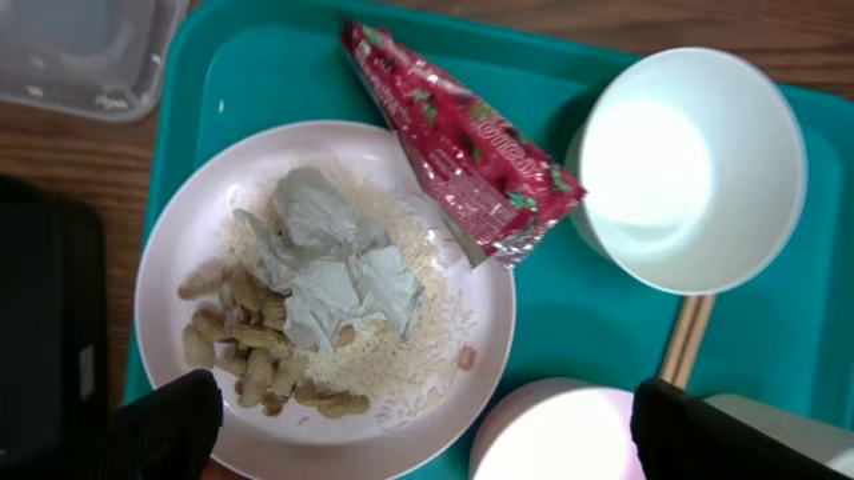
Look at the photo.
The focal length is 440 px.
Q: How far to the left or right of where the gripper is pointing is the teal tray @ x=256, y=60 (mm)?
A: 89 to the left
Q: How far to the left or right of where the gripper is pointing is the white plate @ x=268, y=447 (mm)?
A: 82 to the left
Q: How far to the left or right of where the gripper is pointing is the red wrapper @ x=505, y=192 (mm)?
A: 35 to the right
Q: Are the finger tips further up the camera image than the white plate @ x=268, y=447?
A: yes
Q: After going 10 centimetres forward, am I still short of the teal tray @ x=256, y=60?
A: yes
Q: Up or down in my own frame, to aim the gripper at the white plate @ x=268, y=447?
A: down
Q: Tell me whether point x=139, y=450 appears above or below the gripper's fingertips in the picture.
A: below
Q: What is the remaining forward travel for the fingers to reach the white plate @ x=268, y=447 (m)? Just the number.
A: 0.084
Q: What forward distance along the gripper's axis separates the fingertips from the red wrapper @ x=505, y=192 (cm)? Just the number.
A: 11.1
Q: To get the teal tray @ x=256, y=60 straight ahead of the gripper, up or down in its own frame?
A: up
